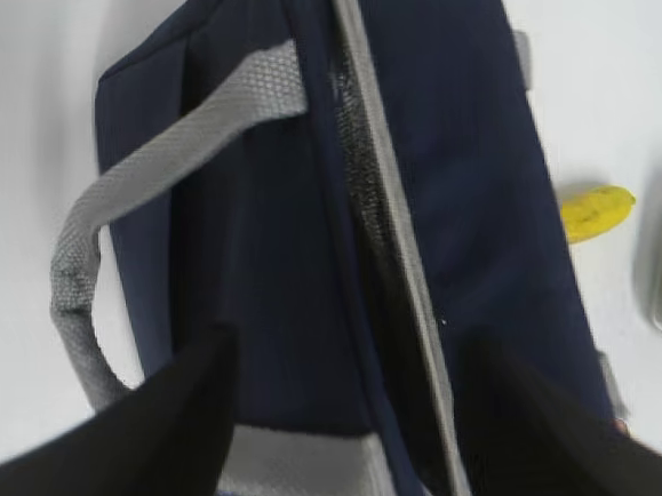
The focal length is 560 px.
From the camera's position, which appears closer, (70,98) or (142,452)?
(142,452)

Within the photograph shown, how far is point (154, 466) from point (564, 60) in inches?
19.83

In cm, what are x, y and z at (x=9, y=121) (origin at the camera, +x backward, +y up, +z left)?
(-31.4, 6.9, 17.6)

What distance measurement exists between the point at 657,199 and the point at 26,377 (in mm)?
513

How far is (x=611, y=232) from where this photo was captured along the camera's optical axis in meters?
0.49

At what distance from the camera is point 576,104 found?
1.582 feet

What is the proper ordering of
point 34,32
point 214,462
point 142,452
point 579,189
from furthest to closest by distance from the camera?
point 579,189, point 34,32, point 214,462, point 142,452

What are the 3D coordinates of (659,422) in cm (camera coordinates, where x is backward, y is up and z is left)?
(-48.3, -14.9, -28.1)

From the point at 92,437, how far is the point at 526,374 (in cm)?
6.8

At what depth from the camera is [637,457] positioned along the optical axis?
0.07 metres

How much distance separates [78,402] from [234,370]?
24.3 cm

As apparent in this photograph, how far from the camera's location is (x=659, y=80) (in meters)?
0.52

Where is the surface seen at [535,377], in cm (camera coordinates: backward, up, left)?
(-9.6, -2.2, -3.5)

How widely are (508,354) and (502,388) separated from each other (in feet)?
0.04

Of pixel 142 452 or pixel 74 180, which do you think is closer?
pixel 142 452

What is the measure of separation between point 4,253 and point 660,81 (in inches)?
21.70

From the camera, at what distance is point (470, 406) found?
10.9cm

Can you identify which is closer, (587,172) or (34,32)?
(34,32)

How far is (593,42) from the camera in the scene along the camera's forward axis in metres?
0.50

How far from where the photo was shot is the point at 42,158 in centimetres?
31.9

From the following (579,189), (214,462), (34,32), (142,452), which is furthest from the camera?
(579,189)

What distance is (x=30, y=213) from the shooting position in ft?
1.03

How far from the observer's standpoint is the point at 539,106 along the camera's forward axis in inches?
18.37
